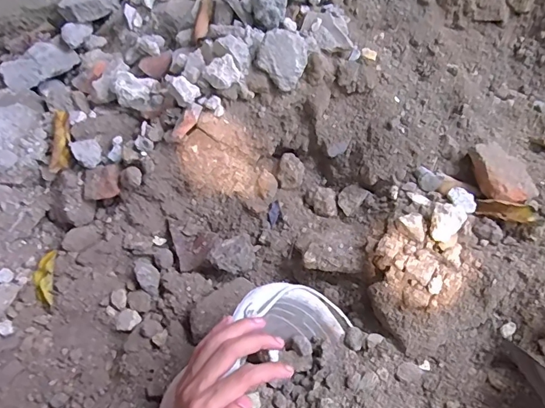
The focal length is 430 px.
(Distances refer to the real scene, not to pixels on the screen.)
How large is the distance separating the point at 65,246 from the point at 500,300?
61.4 centimetres

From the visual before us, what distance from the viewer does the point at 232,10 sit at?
62.3cm

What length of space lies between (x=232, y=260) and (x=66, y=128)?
0.317m

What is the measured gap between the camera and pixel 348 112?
643mm

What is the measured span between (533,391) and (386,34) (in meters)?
0.542

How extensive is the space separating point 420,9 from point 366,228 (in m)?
0.363

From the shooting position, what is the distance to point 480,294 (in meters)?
0.525

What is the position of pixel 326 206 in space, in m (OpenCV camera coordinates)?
(0.085, 0.004, 0.657)

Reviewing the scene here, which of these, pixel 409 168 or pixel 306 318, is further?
pixel 409 168

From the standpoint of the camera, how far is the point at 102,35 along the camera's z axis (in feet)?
2.690

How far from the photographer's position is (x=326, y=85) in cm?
61.7

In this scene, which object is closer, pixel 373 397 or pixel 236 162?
pixel 373 397

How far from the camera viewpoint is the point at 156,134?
0.629 meters

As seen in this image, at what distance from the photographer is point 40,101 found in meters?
0.719

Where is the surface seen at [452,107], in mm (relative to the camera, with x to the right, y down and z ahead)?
(287, -153, 658)

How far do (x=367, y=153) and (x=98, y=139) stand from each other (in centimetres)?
40.2

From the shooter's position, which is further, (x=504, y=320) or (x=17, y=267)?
(x=17, y=267)

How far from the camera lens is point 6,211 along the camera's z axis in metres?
0.653

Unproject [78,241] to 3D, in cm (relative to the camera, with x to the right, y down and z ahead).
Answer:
(-28.9, 5.6, 66.8)

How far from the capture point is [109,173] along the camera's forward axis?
2.110 feet

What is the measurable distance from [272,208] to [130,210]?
21.4 cm
